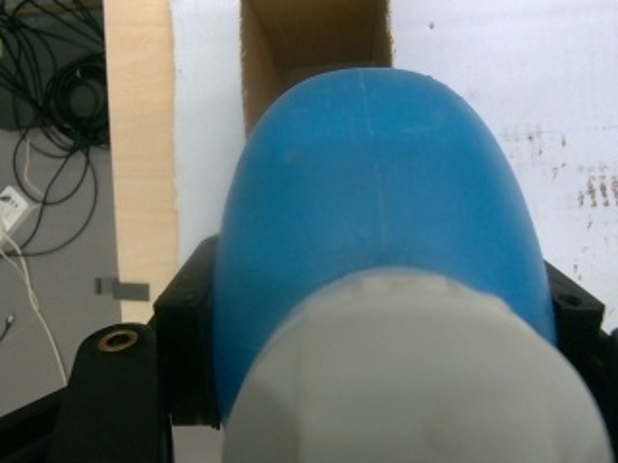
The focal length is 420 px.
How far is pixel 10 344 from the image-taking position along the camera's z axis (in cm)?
121.0

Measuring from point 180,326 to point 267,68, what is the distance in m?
0.307

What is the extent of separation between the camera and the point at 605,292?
0.408 meters

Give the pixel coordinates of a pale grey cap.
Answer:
[420, 377]

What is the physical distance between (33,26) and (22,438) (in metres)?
1.369

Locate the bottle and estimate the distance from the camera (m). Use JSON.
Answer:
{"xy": [381, 222], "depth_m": 0.078}

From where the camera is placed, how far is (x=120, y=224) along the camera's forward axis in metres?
0.489

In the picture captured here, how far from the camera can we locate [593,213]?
0.406 metres

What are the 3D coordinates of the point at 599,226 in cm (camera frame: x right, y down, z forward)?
(28.7, -0.5, 40.6)

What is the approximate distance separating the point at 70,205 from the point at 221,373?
1248 millimetres

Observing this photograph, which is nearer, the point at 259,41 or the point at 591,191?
the point at 259,41

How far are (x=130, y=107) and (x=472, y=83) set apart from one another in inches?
14.74

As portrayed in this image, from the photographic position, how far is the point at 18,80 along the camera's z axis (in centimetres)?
110.5

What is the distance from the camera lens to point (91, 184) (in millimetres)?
1141

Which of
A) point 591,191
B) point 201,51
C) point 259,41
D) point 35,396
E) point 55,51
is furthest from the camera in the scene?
point 35,396

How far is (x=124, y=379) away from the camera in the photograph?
0.070m

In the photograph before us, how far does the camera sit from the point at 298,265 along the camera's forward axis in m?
0.079

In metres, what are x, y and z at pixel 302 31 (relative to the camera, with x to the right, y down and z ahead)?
(-0.006, -0.169, 0.353)

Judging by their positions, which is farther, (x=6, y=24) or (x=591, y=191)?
(x=6, y=24)
